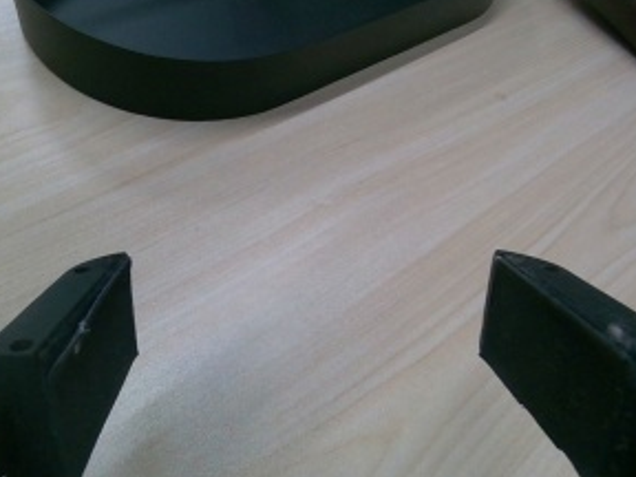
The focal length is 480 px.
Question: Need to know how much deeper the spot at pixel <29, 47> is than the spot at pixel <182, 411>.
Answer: 5.9 cm

